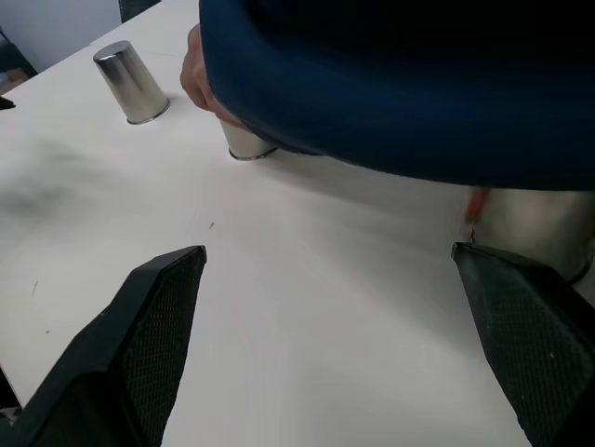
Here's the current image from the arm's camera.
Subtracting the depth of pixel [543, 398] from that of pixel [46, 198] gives 12.1 in.
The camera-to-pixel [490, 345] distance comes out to 3.3 in.
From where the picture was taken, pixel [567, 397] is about 2.4 in away.
